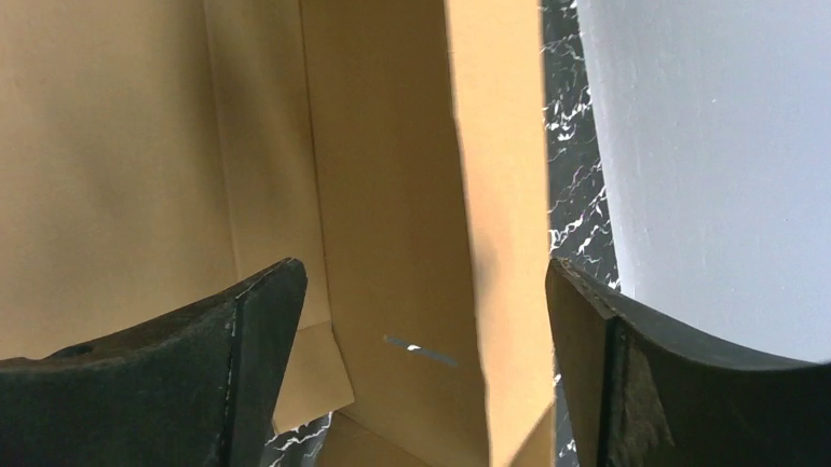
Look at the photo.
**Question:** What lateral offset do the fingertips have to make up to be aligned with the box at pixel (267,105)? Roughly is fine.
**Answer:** left by 10 cm

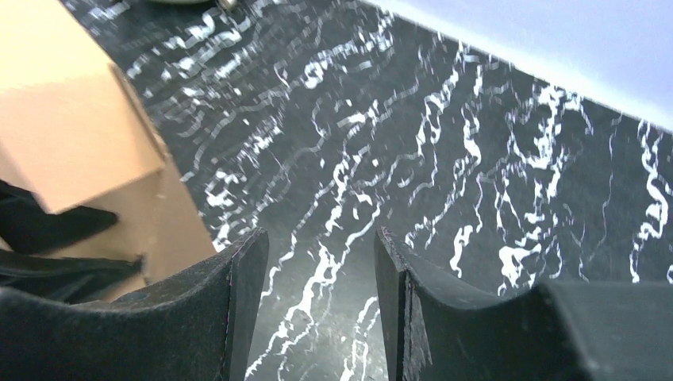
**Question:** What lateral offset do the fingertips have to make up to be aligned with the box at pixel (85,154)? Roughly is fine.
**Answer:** left by 12 cm

